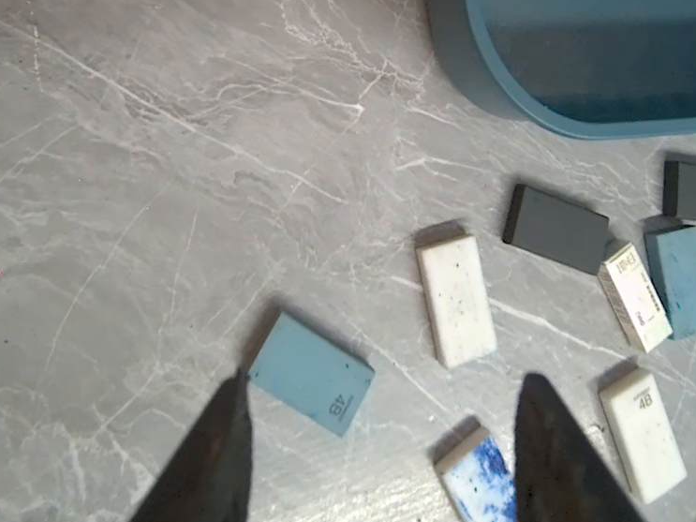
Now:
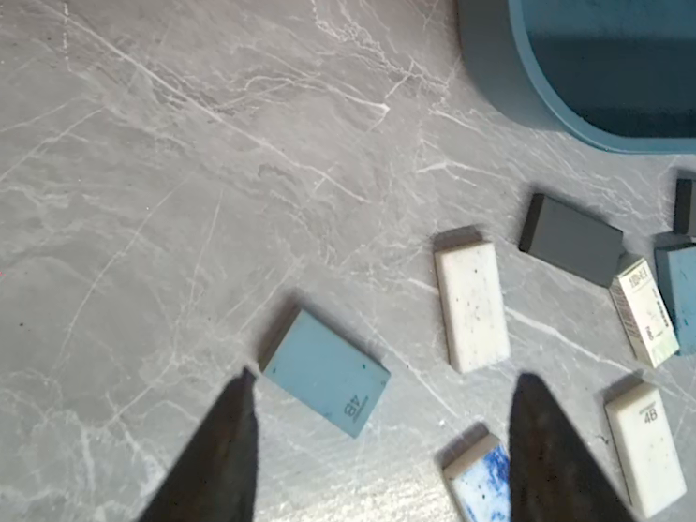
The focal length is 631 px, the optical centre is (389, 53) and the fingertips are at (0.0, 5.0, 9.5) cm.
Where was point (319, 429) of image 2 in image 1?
[307, 430]
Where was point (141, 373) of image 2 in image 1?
[127, 383]
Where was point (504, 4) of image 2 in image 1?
out of view
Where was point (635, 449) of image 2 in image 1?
[631, 435]
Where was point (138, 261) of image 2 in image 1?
[118, 274]
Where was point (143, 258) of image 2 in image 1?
[123, 270]
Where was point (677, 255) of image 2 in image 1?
[666, 238]
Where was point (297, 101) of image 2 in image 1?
[270, 107]
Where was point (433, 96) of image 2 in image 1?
[408, 93]
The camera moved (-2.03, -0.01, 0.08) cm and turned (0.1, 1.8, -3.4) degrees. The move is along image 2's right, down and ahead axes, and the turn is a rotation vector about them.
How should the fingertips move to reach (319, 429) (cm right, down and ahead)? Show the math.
In image 1: (307, 430)
Lens distortion: small
Without the rotation = (307, 430) rotated by (-0.1, -1.8, 3.4) degrees = (264, 427)
Disparity in x = 264 − 319 = -55 px
Pixels from centre = 264 − 389 = -125 px
Depth = (focal length × move right − pixels from centre × move ahead) / disparity = (631 × (-2.03) − (-125) × 0.08) / (-55) = (-1280.93 − (-10)) / (-55) = -1270.93 / (-55) = 23.1 cm
Right of the camera ≈ -2.5 cm
Down from the camera ≈ 12.9 cm
From the fingertips = (right, down, depth) − fingertips = (-2.5, 12.9, 23.1) − (0.0, 5.0, 9.5) = (-2.5, 7.9, 13.6) cm
Between the fingers? no
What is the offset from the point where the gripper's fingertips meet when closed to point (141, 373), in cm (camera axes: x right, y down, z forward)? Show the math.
In image 1: (127, 383)
Lens distortion: small
Without the rotation = (127, 383) rotated by (-0.1, -1.8, 3.4) degrees = (84, 372)
Disparity in x = 84 − 141 = -57 px
Pixels from centre = 84 − 389 = -305 px
Depth = (focal length × move right − pixels from centre × move ahead) / disparity = (631 × (-2.03) − (-305) × 0.08) / (-57) = (-1280.93 − (-24.4)) / (-57) = -1256.53 / (-57) = 22.0 cm
Right of the camera ≈ -8.6 cm
Down from the camera ≈ 10.5 cm
From the fingertips = (right, down, depth) − fingertips = (-8.6, 10.5, 22.0) − (0.0, 5.0, 9.5) = (-8.6, 5.5, 12.5) cm
Between the fingers? no
